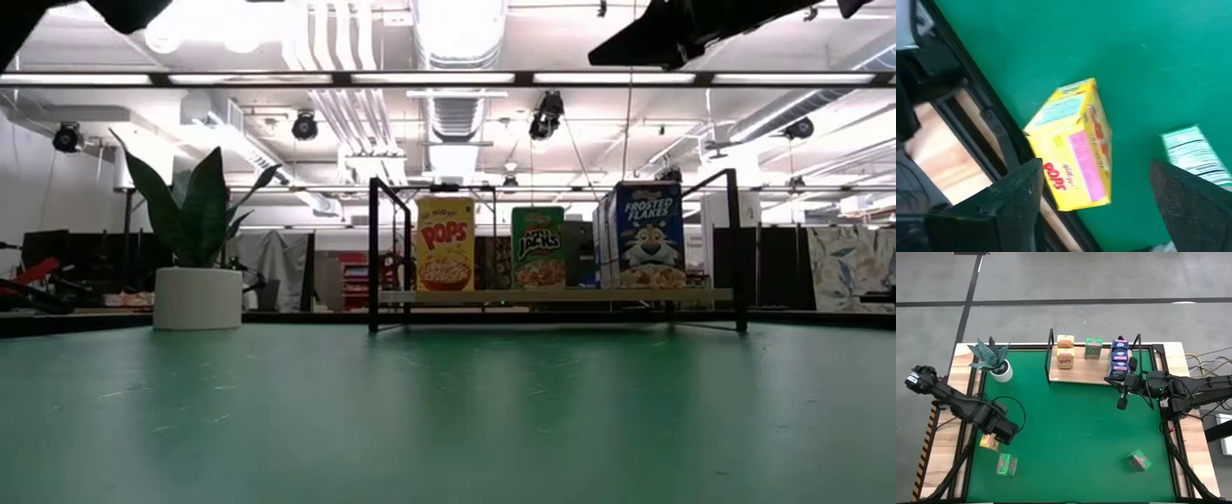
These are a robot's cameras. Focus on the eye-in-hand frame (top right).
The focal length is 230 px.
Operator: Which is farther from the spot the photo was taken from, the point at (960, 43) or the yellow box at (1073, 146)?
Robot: point at (960, 43)
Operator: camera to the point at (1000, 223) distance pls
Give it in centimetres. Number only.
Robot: 6.2
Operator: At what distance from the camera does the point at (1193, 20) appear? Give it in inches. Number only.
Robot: 8.5
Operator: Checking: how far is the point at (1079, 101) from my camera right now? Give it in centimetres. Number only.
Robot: 19.3
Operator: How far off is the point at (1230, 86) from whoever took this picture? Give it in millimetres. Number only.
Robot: 232
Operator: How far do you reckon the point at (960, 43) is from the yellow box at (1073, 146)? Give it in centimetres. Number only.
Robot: 20.0
